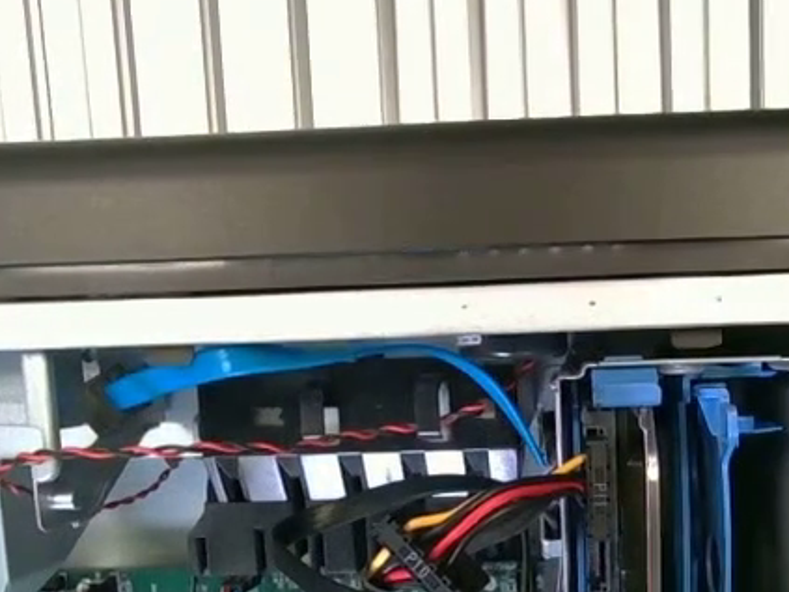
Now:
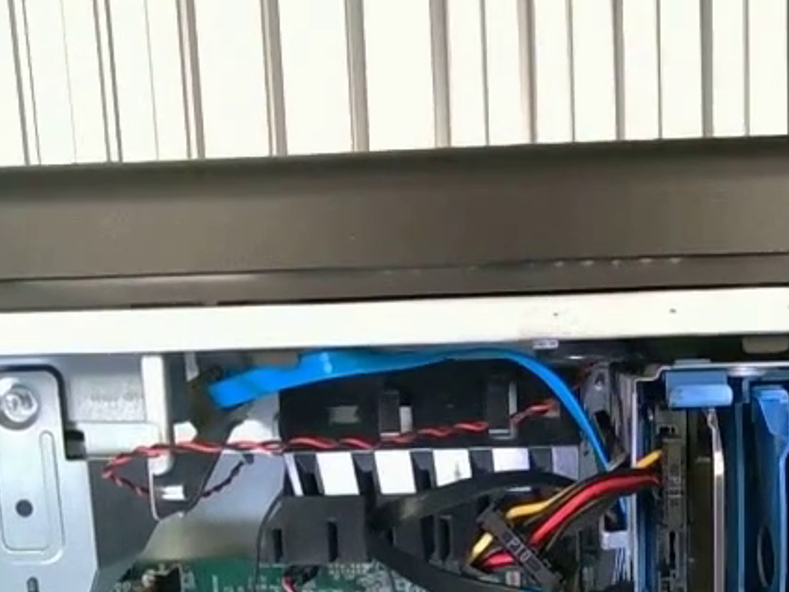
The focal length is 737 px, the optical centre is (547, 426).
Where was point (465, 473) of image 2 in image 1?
[397, 478]
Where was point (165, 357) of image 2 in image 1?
[47, 355]
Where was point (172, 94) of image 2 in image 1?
[107, 80]
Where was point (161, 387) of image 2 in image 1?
[43, 388]
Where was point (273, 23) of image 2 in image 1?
[212, 6]
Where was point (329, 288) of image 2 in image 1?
[219, 279]
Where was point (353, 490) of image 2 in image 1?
[280, 496]
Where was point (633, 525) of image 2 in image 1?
[563, 534]
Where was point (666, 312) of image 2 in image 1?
[586, 305]
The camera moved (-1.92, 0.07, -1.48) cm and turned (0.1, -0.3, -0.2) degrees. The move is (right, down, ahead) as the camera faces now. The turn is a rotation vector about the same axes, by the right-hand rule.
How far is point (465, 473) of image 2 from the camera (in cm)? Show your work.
In image 1: (397, 478)
Lens distortion: small
Corrected for the turn = (397, 478) rotated by (-0.1, 0.3, 0.2) degrees = (401, 479)
Shift in x = 401 - 465 = -64 px
Pixels from centre = 401 - 547 = -146 px
Depth = (focal length * move right - pixels from centre * move ahead) / shift = (737 * (-1.92) - (-146) * (-1.48)) / (-64) = (-1415.04 - 216.08) / (-64) = -1631.12 / (-64) = 25.5 cm
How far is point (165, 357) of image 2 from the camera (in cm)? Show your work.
In image 1: (47, 355)
Lens distortion: small
Corrected for the turn = (47, 355) rotated by (-0.1, 0.3, 0.2) degrees = (53, 355)
Shift in x = 53 - 165 = -112 px
Pixels from centre = 53 - 547 = -494 px
Depth = (focal length * move right - pixels from centre * move ahead) / shift = (737 * (-1.92) - (-494) * (-1.48)) / (-112) = (-1415.04 - 731.12) / (-112) = -2146.16 / (-112) = 19.2 cm
